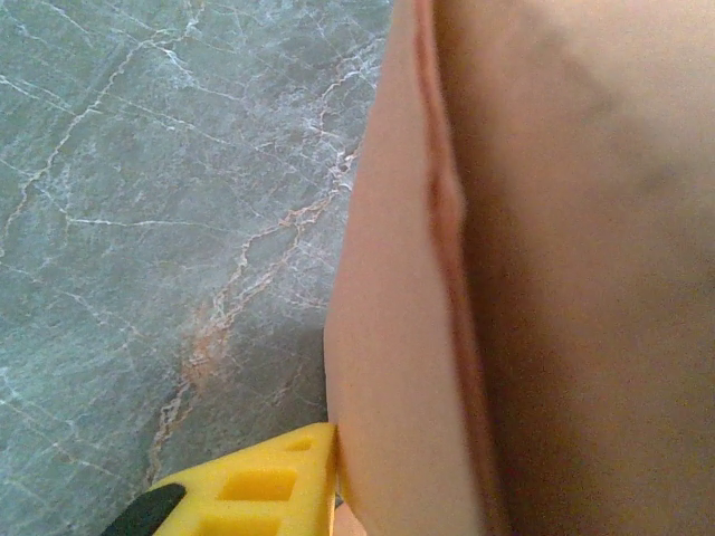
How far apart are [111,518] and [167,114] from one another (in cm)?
9.9

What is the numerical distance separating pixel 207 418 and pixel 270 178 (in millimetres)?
65

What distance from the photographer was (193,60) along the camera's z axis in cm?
12.5

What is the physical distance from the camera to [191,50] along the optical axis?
0.13m

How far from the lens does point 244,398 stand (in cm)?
10.8

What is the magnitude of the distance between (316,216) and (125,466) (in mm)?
77

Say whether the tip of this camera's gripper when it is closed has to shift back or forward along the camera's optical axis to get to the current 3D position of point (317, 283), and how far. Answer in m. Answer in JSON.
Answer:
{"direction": "forward", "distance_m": 0.028}

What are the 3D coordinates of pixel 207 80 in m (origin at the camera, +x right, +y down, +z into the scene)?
(-0.041, -0.054, 0.125)

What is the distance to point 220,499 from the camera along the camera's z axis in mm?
66

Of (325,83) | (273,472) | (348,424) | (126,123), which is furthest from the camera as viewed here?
(325,83)

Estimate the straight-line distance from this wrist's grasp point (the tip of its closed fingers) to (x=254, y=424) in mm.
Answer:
29

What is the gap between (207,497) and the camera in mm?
64

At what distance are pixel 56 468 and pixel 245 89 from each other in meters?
0.11

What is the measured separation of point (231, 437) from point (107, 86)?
3.77 inches

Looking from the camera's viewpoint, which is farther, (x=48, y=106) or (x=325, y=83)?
(x=325, y=83)

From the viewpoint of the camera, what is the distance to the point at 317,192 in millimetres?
128

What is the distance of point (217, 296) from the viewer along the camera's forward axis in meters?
0.11

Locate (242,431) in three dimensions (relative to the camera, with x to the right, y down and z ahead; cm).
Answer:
(-2.6, 3.9, 10.6)

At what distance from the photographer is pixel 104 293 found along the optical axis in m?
0.10

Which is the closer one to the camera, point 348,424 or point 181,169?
point 348,424

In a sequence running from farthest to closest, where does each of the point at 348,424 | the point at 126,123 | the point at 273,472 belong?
the point at 126,123
the point at 348,424
the point at 273,472

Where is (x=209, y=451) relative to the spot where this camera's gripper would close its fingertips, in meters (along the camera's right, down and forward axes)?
(-0.035, 0.008, 0.009)

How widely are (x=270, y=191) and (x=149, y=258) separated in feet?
0.12

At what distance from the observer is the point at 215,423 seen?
104mm

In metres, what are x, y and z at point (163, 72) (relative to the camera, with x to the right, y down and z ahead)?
(-0.052, -0.055, 0.121)
